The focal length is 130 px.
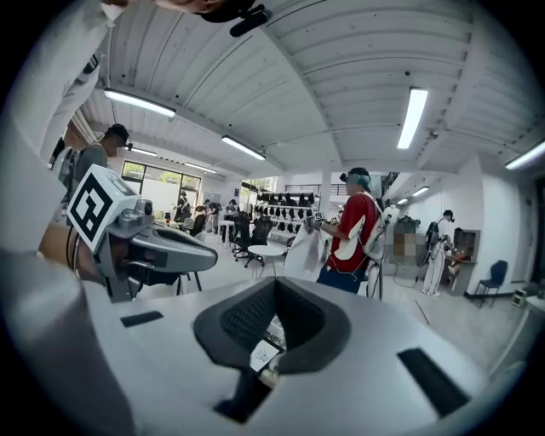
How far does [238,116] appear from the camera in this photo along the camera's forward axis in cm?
194.9

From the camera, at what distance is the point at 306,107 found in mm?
1623

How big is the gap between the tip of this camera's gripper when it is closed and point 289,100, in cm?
225.3

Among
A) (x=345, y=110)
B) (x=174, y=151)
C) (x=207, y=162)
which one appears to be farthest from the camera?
(x=207, y=162)

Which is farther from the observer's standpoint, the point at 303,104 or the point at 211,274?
the point at 211,274

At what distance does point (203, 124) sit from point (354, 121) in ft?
8.98

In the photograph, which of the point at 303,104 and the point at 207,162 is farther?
the point at 207,162

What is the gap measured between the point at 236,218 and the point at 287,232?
1396 millimetres

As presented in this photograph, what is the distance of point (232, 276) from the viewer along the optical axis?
6.669 feet

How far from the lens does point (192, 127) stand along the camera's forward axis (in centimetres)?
218.6

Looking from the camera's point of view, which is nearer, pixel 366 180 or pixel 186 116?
pixel 366 180

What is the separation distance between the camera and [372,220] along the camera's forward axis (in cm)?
76.5

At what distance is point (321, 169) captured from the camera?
11.615 ft

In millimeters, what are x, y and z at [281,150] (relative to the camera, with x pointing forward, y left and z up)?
(3162, -113, 1694)

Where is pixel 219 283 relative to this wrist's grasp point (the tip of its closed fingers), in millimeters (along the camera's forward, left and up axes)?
(1624, 888, -1027)

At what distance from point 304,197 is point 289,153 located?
1275 millimetres

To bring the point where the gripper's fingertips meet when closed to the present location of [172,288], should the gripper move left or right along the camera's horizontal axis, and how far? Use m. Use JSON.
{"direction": "left", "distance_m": 1.428}

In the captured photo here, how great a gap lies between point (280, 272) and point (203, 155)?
419.4 cm

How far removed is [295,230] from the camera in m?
3.29

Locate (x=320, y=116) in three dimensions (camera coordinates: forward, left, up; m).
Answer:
(1.558, -0.641, 1.451)

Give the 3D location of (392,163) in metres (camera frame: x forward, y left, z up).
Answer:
(2.387, -2.836, 1.245)

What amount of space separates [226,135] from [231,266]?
259.0 cm

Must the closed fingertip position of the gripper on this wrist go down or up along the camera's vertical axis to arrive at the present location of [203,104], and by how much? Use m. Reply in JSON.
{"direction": "up", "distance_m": 1.924}

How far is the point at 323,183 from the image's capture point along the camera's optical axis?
11.318 ft

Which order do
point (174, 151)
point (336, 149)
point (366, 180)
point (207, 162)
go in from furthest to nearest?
1. point (207, 162)
2. point (174, 151)
3. point (336, 149)
4. point (366, 180)

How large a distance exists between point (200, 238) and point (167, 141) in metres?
3.41

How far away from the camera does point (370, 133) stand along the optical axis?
5.959 ft
